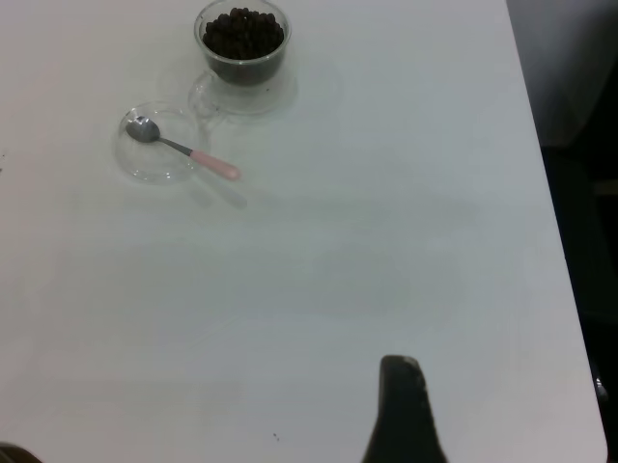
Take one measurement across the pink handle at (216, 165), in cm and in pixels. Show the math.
Actual size ~ 5.1 cm
Edge pixels: (191, 152), (238, 176)
Apparent size = sqrt((238 - 191)**2 + (176 - 152)**2) = 53 px
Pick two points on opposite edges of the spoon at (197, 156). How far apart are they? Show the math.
Actual size ~ 11.9 cm
Edge pixels: (129, 122), (238, 177)
Apparent size = sqrt((238 - 129)**2 + (177 - 122)**2) = 122 px
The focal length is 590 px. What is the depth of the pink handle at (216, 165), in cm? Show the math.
Depth = focal length * actual size / apparent size = 590 * 5.1 / 53 = 56.8 cm
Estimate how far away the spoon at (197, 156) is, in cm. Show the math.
Depth = focal length * actual size / apparent size = 590 * 11.9 / 122 = 57.5 cm
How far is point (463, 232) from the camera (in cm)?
52.0
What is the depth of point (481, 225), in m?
0.52
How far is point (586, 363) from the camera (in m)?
0.47
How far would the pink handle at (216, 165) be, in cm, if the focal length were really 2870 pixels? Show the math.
Depth = focal length * actual size / apparent size = 2870 * 5.1 / 53 = 276.2 cm
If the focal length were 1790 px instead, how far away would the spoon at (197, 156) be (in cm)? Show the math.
Depth = focal length * actual size / apparent size = 1790 * 11.9 / 122 = 174.6 cm
